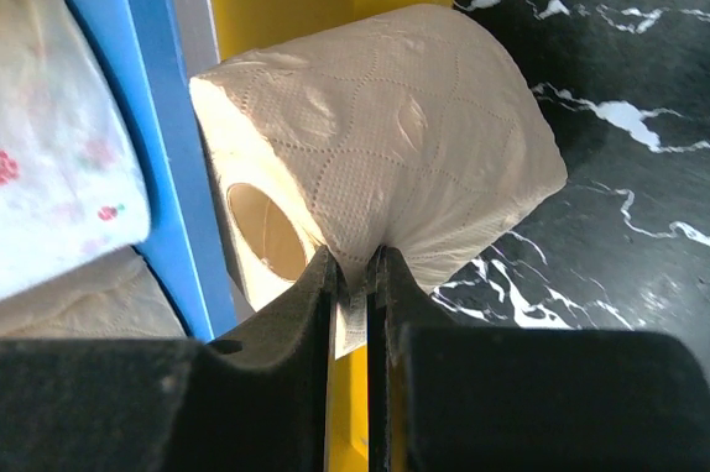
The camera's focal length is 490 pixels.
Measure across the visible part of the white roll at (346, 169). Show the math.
Actual size ≈ 11.9 cm
Edges: (224, 203), (541, 115)
Apparent size = √((541 − 224)² + (203 − 115)²) = 329 px
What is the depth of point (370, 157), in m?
0.136
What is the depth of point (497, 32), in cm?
21.6
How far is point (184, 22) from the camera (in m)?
0.391
